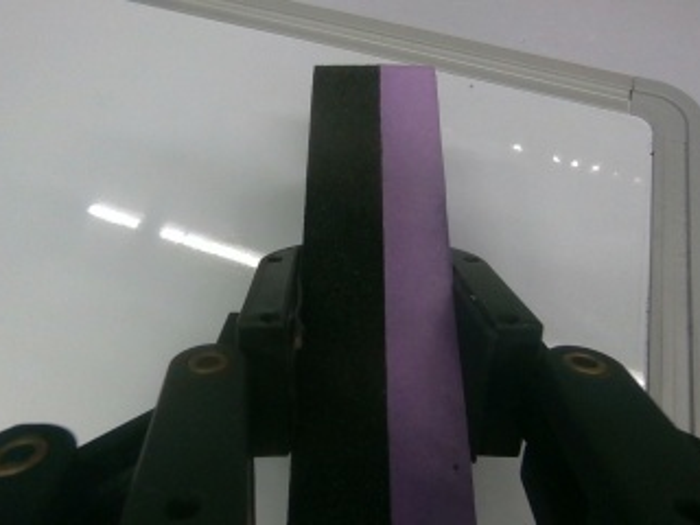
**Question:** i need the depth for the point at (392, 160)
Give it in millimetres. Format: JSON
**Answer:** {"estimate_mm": 95}

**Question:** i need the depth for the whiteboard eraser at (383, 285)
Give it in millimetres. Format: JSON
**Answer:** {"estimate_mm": 84}

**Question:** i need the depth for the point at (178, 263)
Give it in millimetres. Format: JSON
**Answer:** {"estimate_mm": 140}

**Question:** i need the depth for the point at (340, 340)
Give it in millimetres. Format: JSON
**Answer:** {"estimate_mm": 81}

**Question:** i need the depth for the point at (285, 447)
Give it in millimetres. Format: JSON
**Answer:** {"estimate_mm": 73}

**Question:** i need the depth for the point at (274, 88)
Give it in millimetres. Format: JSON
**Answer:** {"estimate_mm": 170}

